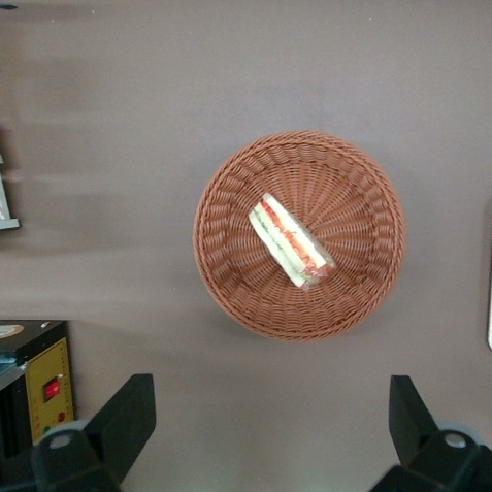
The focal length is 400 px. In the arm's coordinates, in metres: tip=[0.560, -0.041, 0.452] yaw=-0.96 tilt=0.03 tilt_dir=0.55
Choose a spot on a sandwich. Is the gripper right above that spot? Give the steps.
Sandwich: at (291, 243)
Where the gripper would land: (293, 257)
Gap right in the picture ≈ -0.002 m
Gap up in the picture ≈ 0.016 m
Picture right, in the arm's axes = (cos(yaw), sin(yaw)) = (cos(-0.96), sin(-0.96)) = (0.574, -0.819)
Picture up, in the arm's axes = (-sin(yaw), cos(yaw)) = (0.819, 0.574)
Move = gap right · picture right + gap up · picture up = -0.002 · (0.574, -0.819) + 0.016 · (0.819, 0.574) = (0.012, 0.011) m
Goal = tip + move = (0.560, -0.041) + (0.012, 0.011) = (0.572, -0.030) m
Distance to move = √(0.012² + 0.011²) = 0.016 m
Lined up (within 0.02 m)? 0.016 < 0.02, so yes
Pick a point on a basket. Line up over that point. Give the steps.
Basket: at (231, 271)
Where the gripper would land: (293, 257)
Gap right in the picture ≈ -0.094 m
Gap up in the picture ≈ -0.035 m
Picture right, in the arm's axes = (cos(yaw), sin(yaw)) = (cos(-0.96), sin(-0.96)) = (0.574, -0.819)
Picture up, in the arm's axes = (-sin(yaw), cos(yaw)) = (0.819, 0.574)
Move = gap right · picture right + gap up · picture up = -0.094 · (0.574, -0.819) + (-0.035) · (0.819, 0.574) = (-0.083, 0.057) m
Goal = tip + move = (0.560, -0.041) + (-0.083, 0.057) = (0.477, 0.016) m
Distance to move = √((-0.083)² + 0.057²) = 0.101 m
Lined up already (within 0.02 m)? 0.101 ≥ 0.02, so no
